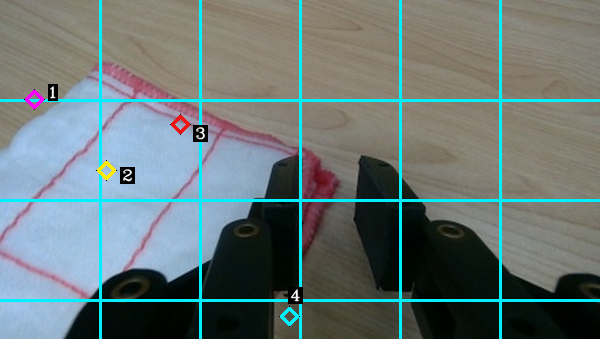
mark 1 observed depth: 6.5 inches
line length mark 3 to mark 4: 4.0 inches
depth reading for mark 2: 5.6 inches
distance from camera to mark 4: 4.5 inches
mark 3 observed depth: 6.0 inches
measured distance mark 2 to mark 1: 2.7 inches
